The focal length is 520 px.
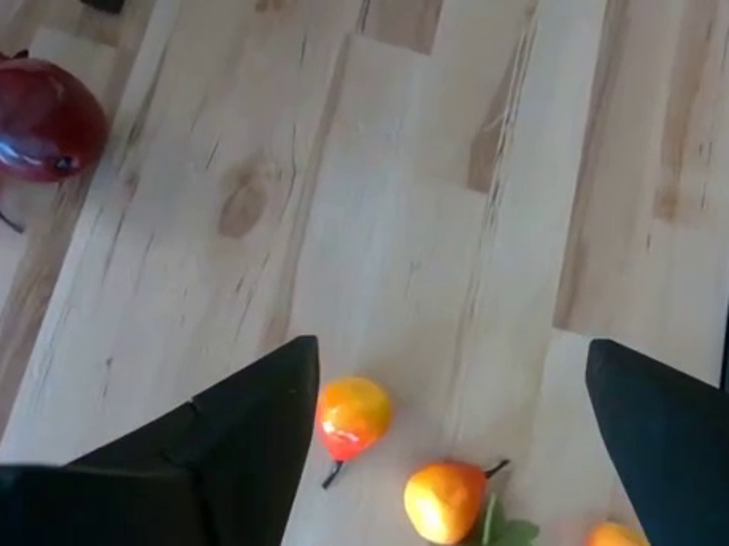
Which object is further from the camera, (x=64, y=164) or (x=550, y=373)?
(x=550, y=373)

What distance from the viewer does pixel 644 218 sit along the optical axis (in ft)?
0.838

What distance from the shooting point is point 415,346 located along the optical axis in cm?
23.6

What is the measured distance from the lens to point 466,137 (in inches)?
10.00

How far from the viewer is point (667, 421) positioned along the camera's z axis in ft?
0.242

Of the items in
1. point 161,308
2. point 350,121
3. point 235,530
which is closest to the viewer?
point 235,530

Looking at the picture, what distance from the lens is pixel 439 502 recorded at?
20.3cm

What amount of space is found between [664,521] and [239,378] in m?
0.072

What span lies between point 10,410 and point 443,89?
23.9 centimetres

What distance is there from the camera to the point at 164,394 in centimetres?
22.4

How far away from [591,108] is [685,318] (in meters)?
0.119

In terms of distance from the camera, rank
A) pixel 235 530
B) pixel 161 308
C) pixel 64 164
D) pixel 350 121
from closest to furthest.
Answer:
pixel 235 530 < pixel 64 164 < pixel 161 308 < pixel 350 121

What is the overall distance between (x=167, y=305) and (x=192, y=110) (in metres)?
0.090

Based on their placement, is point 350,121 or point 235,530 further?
point 350,121

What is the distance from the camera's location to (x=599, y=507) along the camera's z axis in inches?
9.08

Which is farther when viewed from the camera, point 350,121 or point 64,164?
point 350,121

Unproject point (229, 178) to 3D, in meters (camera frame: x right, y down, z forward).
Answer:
(-0.061, -0.043, 0.241)

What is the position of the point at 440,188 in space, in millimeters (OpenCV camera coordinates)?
(37, -41, 249)

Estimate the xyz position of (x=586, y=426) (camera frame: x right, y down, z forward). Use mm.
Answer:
(106, 73, 236)

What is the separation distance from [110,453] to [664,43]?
32.4 cm

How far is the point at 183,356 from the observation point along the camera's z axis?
8.94 inches

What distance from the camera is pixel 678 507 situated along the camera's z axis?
7.2 centimetres

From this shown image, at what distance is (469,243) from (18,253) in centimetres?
19.7
